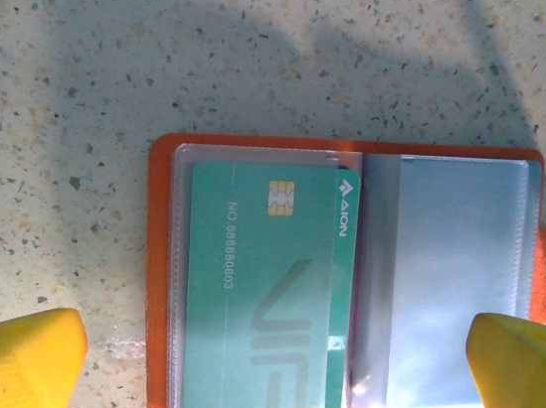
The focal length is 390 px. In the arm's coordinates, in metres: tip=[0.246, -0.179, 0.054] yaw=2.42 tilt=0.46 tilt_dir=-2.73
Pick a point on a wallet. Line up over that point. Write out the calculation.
Wallet: pixel (323, 270)
Spot straight below the gripper: (256, 294)
Offset right in the picture ≈ 0.022 m
Offset up in the picture ≈ 0.006 m
Picture right, in the arm's axes = (cos(yaw), sin(yaw)) = (cos(2.42), sin(2.42)) = (-0.751, 0.661)
Picture up, in the arm's axes = (-sin(yaw), cos(yaw)) = (-0.661, -0.751)
Move = offset right * picture right + offset up * picture up = 0.022 * (-0.751, 0.661) + 0.006 * (-0.661, -0.751) = (-0.020, 0.010) m
New position = tip + move = (0.246, -0.179) + (-0.020, 0.010) = (0.226, -0.169) m
Length of the move = sqrt((-0.020)^2 + 0.010^2) = 0.022 m
Already lined up (within 0.02 m)? 0.022 >= 0.02, so no
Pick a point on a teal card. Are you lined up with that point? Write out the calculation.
Teal card: pixel (273, 226)
Spot straight below the gripper: (256, 294)
Offset right in the picture ≈ 0.006 m
Offset up in the picture ≈ 0.021 m
Picture right, in the arm's axes = (cos(yaw), sin(yaw)) = (cos(2.42), sin(2.42)) = (-0.751, 0.661)
Picture up, in the arm's axes = (-sin(yaw), cos(yaw)) = (-0.661, -0.751)
Move = offset right * picture right + offset up * picture up = 0.006 * (-0.751, 0.661) + 0.021 * (-0.661, -0.751) = (-0.018, -0.012) m
New position = tip + move = (0.246, -0.179) + (-0.018, -0.012) = (0.228, -0.191) m
Length of the move = sqrt((-0.018)^2 + (-0.012)^2) = 0.022 m
Lined up (within 0.02 m)? 0.022 >= 0.02, so no
